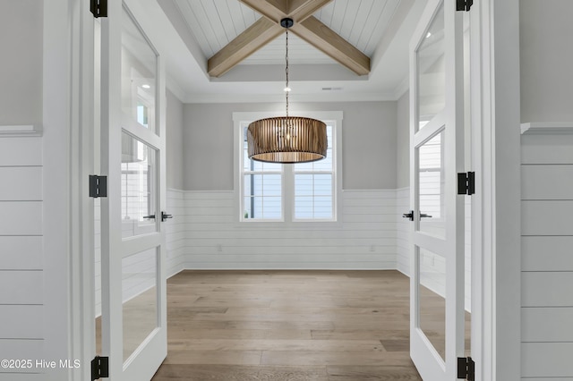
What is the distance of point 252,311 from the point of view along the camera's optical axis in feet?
9.85

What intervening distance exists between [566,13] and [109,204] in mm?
1871

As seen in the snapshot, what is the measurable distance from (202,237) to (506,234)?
177 inches

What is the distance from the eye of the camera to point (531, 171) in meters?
1.22

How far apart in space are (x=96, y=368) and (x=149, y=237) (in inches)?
26.7

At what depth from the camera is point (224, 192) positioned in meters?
5.18

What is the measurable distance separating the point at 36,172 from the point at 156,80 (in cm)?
96

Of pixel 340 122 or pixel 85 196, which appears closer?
pixel 85 196

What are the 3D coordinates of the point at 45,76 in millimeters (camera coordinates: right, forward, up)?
(-878, 1230, 415)

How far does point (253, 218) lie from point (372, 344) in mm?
3208

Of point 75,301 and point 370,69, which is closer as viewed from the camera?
point 75,301

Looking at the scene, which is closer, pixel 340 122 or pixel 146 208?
pixel 146 208

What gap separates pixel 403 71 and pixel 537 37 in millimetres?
3254

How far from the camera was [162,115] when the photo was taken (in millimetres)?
2064

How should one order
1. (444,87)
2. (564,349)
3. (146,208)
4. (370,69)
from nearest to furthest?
(564,349)
(444,87)
(146,208)
(370,69)

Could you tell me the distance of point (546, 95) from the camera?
48.5 inches

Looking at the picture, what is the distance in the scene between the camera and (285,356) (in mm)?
2092

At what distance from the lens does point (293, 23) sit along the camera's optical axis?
338 cm

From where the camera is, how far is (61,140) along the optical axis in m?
1.22

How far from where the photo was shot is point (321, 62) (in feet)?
14.9

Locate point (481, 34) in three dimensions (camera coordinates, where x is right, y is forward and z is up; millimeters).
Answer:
(721, 1252, 578)

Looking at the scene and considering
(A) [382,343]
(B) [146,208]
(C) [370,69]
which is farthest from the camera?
(C) [370,69]

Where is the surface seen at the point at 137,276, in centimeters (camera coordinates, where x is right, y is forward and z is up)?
(-76, 171, -44)
